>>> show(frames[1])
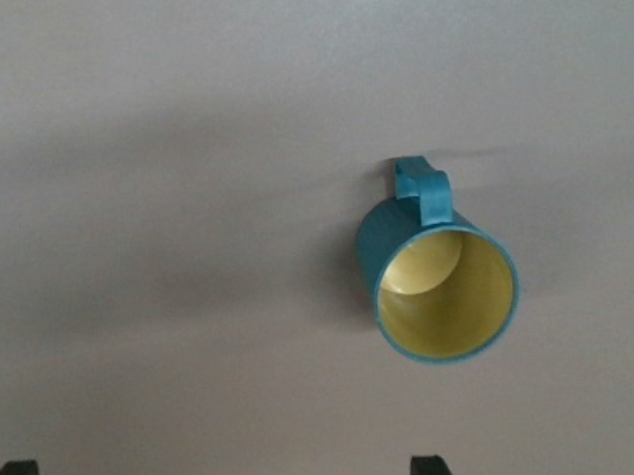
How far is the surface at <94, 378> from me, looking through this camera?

45.7 cm

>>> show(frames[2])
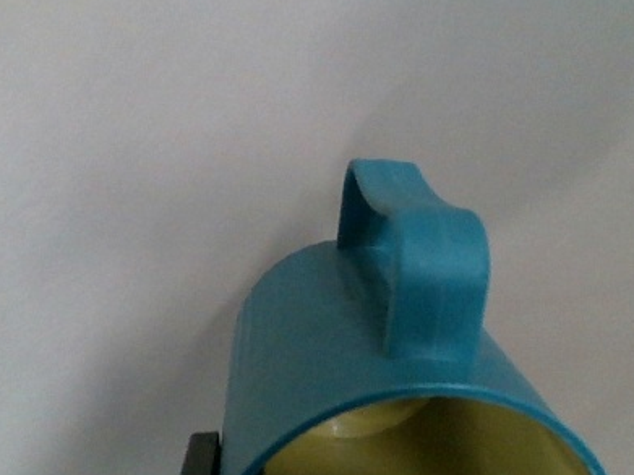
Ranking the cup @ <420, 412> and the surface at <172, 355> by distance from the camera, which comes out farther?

the surface at <172, 355>

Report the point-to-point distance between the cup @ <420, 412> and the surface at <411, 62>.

14.6 cm

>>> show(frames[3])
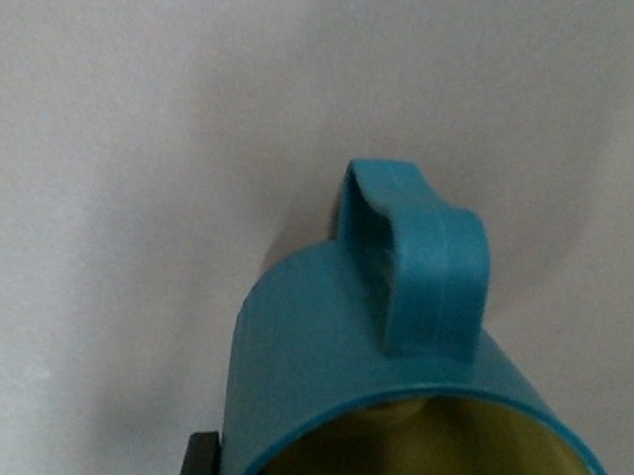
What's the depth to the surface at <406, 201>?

12.8 cm

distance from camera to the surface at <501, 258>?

21.8 cm

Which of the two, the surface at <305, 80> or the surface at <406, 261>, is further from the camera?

the surface at <305, 80>

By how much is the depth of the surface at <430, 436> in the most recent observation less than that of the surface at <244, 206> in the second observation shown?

8.9 cm

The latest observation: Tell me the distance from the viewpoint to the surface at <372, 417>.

20.5 cm

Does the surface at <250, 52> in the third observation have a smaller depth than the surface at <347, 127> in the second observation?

yep

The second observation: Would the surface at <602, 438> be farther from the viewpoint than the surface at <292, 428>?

yep

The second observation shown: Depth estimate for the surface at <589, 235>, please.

30.7 cm

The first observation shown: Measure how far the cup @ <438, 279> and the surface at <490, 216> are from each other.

5.6 cm

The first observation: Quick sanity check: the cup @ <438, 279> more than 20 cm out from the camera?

yep

